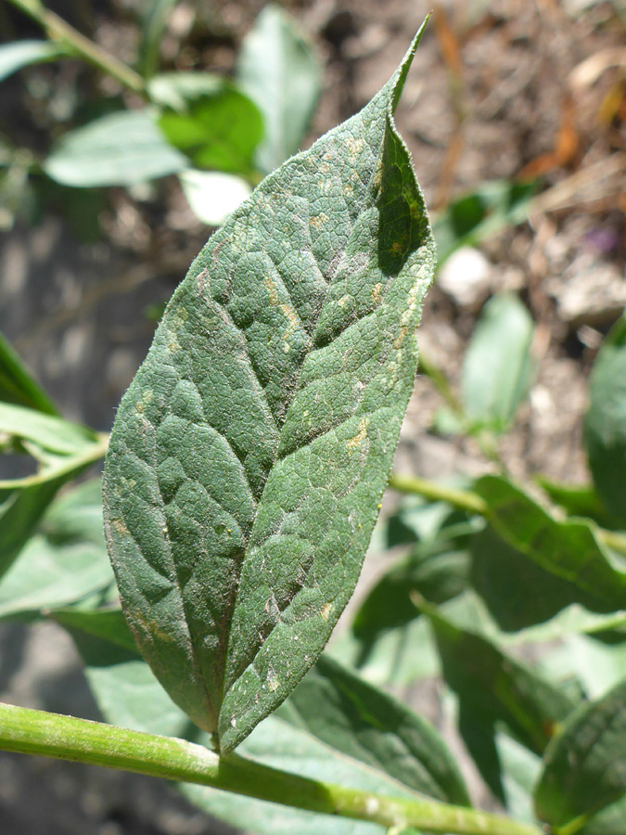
depth to the small green leaflet at [271, 422] - 11 centimeters
depth to the spot at [282, 451] - 11 centimeters
depth to the spot at [351, 457] - 11 centimeters
depth to the spot at [270, 590] - 11 centimeters
depth to the spot at [368, 463] - 11 centimeters
straight-line distance the spot at [282, 451] to the spot at [368, 463] - 1 centimeter
